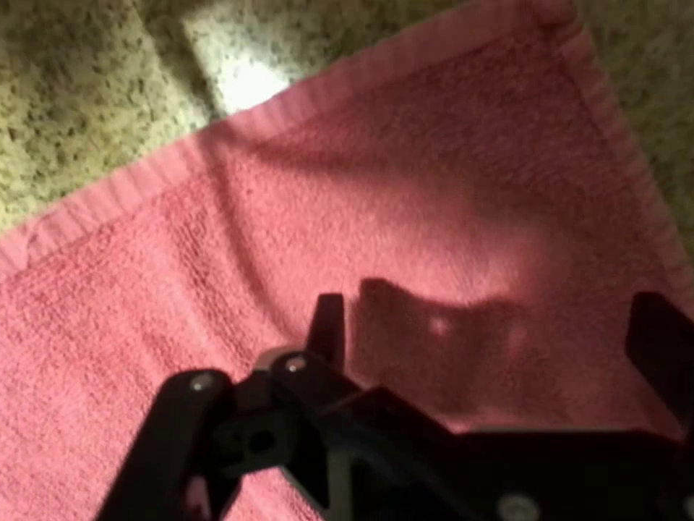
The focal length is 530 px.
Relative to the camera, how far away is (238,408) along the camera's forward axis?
0.111 m

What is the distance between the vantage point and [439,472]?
0.075 m

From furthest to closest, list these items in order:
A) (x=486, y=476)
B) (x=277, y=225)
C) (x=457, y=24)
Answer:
(x=277, y=225) > (x=457, y=24) > (x=486, y=476)

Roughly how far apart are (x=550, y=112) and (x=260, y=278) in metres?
0.110

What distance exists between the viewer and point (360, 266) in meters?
0.182

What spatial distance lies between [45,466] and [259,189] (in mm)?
145

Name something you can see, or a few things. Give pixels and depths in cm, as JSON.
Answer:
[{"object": "ribbed hem", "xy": [316, 99], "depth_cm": 16.9}]

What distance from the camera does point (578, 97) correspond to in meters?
0.158

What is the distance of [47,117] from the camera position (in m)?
0.189

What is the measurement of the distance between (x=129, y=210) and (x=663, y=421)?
0.196 m

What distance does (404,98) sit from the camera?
0.545ft

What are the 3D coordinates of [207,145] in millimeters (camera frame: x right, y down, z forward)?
(-45, -37, 177)

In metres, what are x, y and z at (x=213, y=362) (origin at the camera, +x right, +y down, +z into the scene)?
(-0.048, 0.037, 0.198)

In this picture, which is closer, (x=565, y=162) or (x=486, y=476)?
(x=486, y=476)

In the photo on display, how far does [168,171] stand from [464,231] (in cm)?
9.9

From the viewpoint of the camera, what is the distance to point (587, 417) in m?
0.181

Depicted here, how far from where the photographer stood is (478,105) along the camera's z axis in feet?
0.536

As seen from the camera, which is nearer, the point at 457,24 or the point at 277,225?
the point at 457,24
